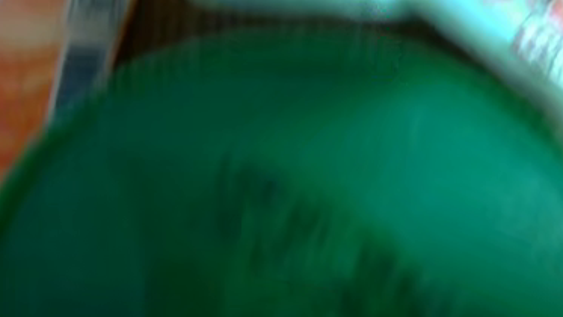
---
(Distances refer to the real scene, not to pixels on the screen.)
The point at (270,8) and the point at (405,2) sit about 3.2 cm from each other.
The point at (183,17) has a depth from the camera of 12.5 cm.
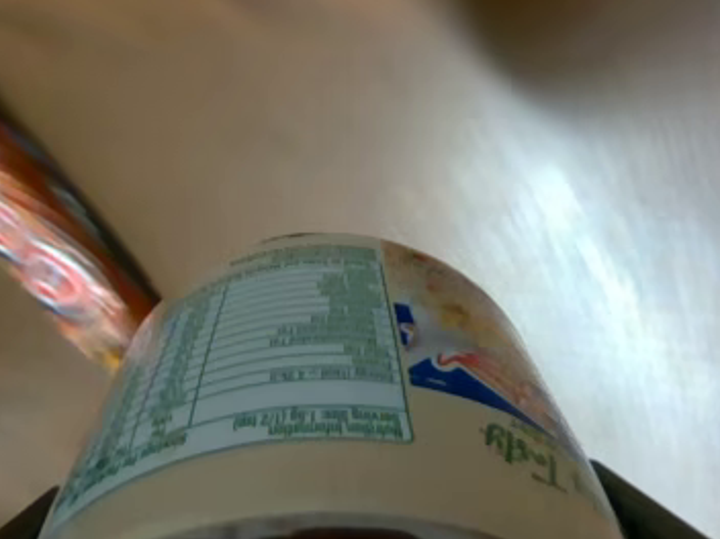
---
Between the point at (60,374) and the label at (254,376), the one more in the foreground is the label at (254,376).
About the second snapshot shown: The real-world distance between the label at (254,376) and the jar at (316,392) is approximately 0.8 cm.
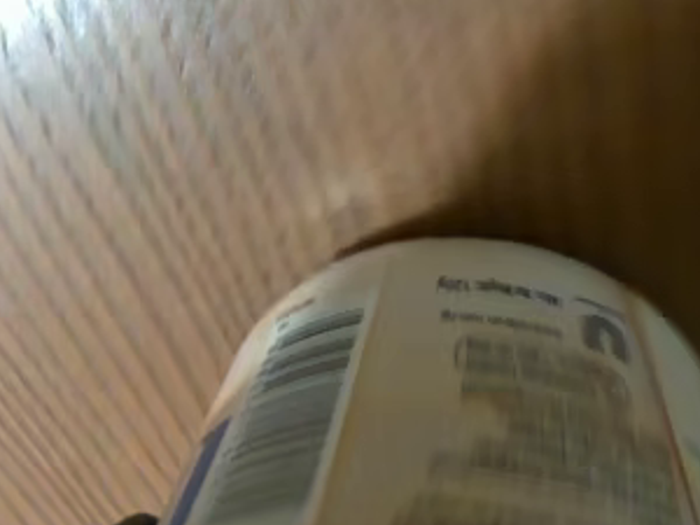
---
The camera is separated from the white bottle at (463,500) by 6.0 cm.
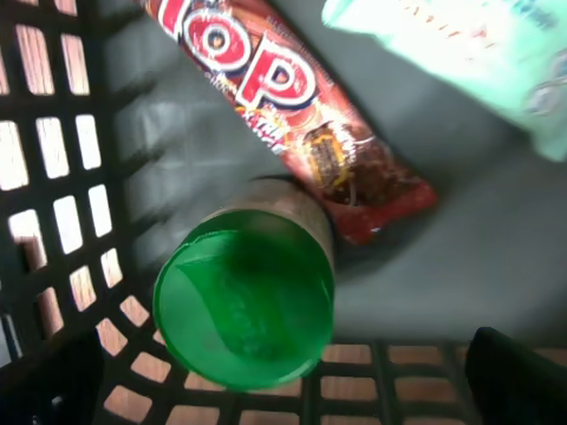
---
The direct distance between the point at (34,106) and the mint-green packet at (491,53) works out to 19.3 cm.
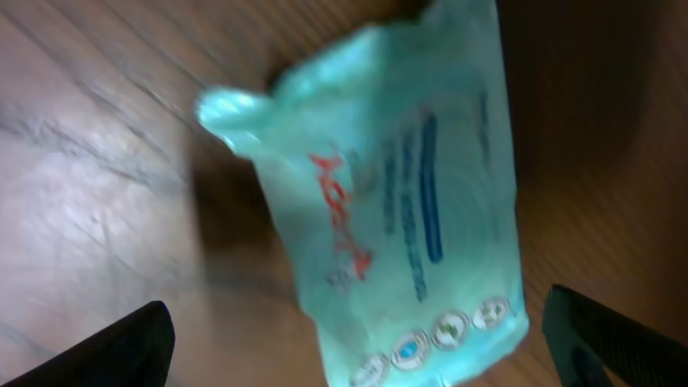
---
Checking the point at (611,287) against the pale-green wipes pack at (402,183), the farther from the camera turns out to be the point at (611,287).
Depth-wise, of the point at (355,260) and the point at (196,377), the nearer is the point at (355,260).
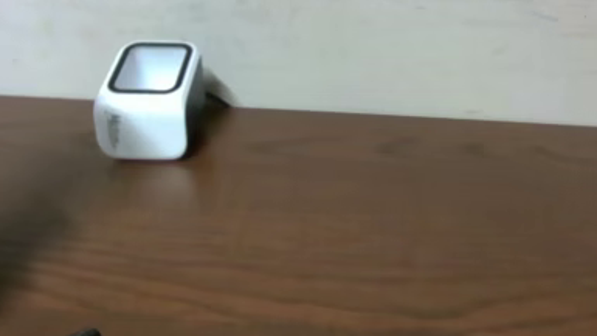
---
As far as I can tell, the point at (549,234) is 38.4 cm from the camera.
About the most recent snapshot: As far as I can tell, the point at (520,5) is 52.1 cm from the camera.
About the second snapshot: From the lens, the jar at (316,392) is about 6.9 cm away.
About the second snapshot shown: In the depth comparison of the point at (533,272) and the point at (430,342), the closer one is the point at (430,342).
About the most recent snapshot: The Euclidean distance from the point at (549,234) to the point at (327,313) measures 19.8 cm.
